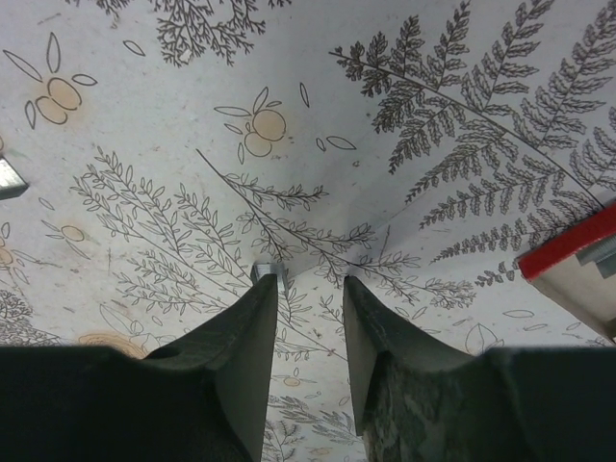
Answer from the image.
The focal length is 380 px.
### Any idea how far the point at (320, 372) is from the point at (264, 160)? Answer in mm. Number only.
127

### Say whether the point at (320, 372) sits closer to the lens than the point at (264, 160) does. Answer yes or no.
No

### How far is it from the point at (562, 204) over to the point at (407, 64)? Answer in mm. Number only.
71

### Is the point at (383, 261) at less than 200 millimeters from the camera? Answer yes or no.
Yes

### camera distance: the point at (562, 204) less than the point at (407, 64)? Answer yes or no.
No

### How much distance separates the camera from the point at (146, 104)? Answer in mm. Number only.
110

